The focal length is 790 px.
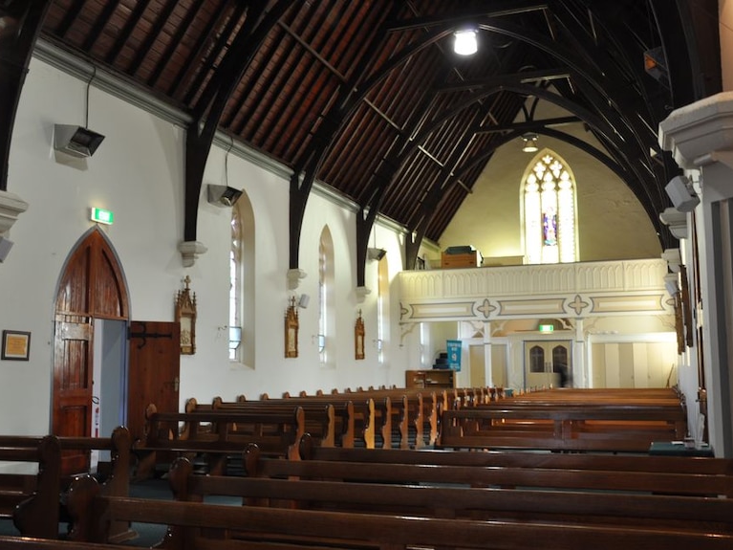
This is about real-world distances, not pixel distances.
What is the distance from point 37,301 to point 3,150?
64.7 inches

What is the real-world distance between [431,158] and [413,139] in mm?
1595

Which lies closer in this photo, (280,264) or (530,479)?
(530,479)

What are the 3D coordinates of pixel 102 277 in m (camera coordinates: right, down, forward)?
(-3.22, 0.03, 9.65)

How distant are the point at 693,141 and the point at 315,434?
16.5 ft

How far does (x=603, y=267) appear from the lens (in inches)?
695

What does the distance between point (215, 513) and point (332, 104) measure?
12188 millimetres

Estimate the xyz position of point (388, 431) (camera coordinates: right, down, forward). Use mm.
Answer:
(269, 1915, 9599)

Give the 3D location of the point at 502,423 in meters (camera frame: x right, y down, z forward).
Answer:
(1.66, 1.81, 9.57)

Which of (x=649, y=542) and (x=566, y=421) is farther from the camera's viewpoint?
(x=566, y=421)

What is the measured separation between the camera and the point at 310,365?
48.9ft

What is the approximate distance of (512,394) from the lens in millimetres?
15562

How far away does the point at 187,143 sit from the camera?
11.3 meters

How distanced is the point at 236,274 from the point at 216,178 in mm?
1777

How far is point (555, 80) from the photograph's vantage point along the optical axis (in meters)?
18.8

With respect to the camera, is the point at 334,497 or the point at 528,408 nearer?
the point at 334,497

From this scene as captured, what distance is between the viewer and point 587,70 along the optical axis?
41.2ft

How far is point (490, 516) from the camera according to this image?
3943mm

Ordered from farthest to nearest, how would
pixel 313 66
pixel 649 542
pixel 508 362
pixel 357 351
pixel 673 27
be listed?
1. pixel 508 362
2. pixel 357 351
3. pixel 313 66
4. pixel 673 27
5. pixel 649 542

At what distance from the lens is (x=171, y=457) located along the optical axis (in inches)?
330

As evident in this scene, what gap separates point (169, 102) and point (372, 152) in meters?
6.46

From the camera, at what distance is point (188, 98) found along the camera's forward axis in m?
11.2

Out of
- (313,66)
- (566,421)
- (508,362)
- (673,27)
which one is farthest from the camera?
(508,362)
